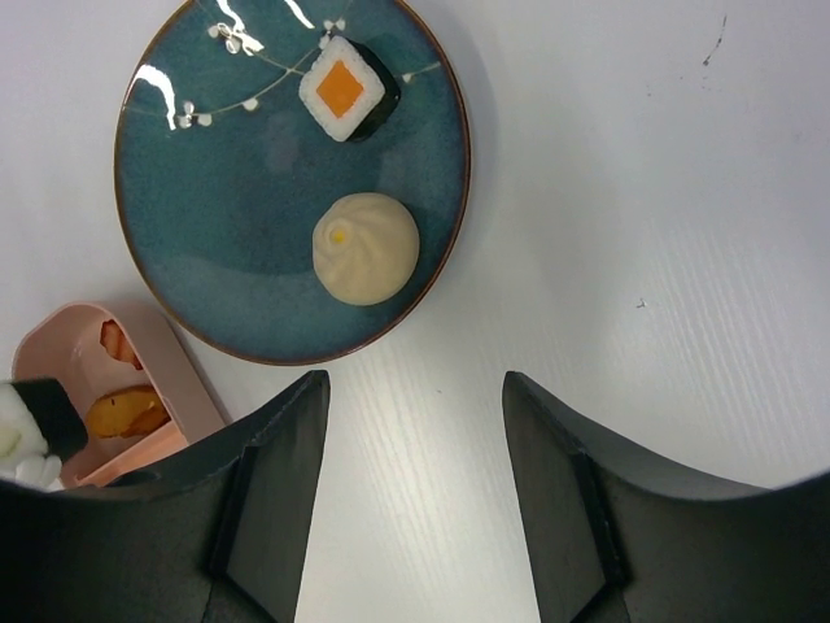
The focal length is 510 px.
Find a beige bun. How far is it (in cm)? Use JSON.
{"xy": [366, 249], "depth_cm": 24.6}
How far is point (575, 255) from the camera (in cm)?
26.8
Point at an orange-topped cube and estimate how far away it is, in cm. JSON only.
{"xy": [345, 87], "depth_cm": 25.6}
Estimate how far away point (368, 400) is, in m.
0.31
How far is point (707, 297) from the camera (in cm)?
25.4
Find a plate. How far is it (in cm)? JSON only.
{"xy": [247, 247], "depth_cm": 30.7}
